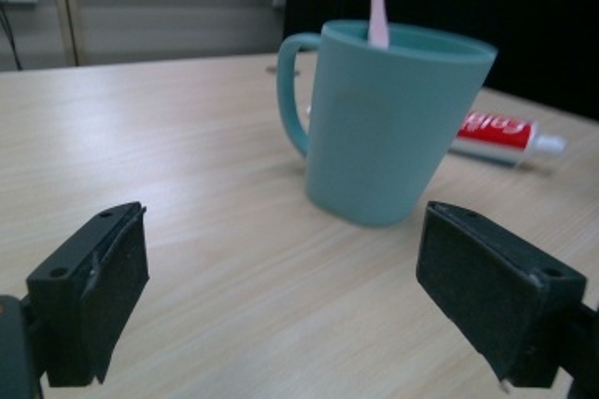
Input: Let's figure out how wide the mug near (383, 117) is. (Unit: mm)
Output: Roughly 114 mm.
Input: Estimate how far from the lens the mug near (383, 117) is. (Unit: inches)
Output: I'd estimate 6.8 in.
